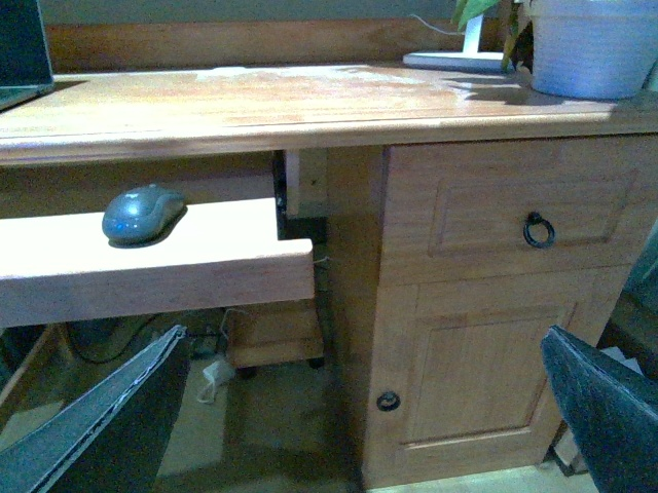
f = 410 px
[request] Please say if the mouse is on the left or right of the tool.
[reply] Left.
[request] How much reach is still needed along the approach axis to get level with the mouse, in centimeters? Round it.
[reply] About 24 cm.
